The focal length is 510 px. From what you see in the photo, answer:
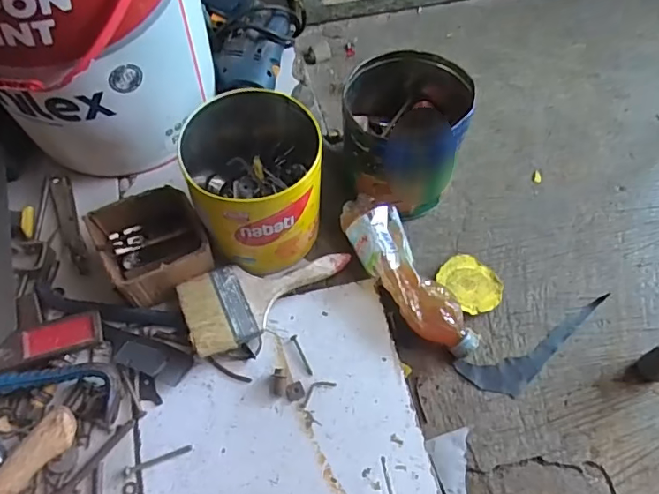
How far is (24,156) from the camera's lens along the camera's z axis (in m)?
0.70

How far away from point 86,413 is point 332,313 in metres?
0.28

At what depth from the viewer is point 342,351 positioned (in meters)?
0.58

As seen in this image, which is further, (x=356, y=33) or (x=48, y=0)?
(x=356, y=33)

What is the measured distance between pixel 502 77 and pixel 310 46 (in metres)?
0.31

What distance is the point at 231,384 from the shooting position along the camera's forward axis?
0.56 meters

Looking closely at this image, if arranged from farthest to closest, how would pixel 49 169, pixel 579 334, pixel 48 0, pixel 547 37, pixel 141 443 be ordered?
pixel 547 37, pixel 49 169, pixel 579 334, pixel 141 443, pixel 48 0

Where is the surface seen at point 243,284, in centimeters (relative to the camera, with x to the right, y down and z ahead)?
(-9.8, 4.3, 57.9)

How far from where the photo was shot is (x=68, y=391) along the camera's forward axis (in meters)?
0.55

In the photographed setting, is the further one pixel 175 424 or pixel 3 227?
pixel 3 227

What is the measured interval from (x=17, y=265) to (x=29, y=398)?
162 millimetres

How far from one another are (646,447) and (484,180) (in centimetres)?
37.1

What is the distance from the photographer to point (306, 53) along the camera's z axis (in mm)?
819

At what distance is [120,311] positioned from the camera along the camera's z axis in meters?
0.58

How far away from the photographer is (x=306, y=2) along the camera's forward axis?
0.82 meters

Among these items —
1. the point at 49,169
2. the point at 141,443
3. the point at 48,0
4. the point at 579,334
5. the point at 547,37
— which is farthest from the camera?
the point at 547,37

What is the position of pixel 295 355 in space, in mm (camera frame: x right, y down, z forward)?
(-38, 122, 574)

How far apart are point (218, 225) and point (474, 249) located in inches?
12.91

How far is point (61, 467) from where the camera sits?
0.51m

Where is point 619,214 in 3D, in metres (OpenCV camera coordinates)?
(0.384, -0.043, 0.675)

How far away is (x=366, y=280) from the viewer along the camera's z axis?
0.62 m

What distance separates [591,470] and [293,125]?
1.646 feet

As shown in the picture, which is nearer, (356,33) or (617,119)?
(617,119)
